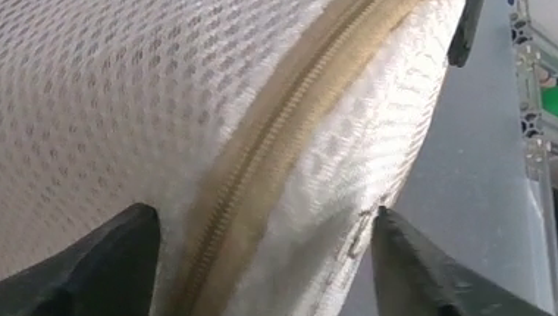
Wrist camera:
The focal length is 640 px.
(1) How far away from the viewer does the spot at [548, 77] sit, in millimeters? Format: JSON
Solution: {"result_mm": 835}
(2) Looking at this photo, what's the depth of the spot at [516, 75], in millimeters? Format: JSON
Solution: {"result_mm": 759}
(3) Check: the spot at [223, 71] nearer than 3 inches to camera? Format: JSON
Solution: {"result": false}
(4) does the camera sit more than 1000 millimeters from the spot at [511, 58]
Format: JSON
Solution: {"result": false}
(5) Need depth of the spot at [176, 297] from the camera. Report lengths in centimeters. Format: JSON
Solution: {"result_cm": 13.2}
